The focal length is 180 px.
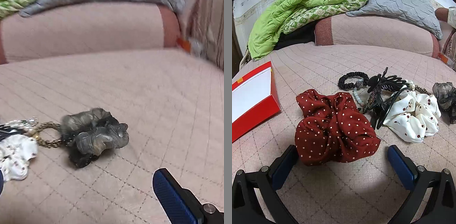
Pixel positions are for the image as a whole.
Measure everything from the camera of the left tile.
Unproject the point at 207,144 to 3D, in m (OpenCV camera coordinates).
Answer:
(0.171, 0.055, 0.284)

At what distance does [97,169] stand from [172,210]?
0.560 feet

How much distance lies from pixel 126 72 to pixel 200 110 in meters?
0.23

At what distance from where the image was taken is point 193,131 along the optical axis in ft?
1.01

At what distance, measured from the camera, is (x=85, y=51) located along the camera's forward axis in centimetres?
64.5

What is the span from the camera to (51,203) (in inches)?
7.55

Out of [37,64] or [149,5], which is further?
[149,5]

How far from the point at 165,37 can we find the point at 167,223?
0.68 meters

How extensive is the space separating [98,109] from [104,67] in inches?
10.43

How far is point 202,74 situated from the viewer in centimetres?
51.3

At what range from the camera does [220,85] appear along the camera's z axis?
0.47m

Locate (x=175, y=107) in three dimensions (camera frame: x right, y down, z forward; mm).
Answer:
(134, -10, 367)

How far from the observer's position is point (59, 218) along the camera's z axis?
0.18 meters

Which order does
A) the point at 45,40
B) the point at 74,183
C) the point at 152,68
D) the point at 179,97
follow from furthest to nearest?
the point at 45,40
the point at 152,68
the point at 179,97
the point at 74,183

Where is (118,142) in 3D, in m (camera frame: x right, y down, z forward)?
(0.009, 0.039, 0.229)

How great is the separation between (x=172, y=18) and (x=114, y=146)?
68.6 centimetres

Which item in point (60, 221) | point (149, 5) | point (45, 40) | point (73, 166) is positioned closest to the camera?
point (60, 221)

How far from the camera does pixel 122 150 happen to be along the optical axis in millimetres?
273

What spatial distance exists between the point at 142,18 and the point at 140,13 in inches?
0.95

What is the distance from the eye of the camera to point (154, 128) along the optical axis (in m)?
0.32

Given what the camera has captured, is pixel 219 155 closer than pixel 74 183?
No

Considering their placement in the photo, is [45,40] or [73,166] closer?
[73,166]

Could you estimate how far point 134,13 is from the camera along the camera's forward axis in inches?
24.89
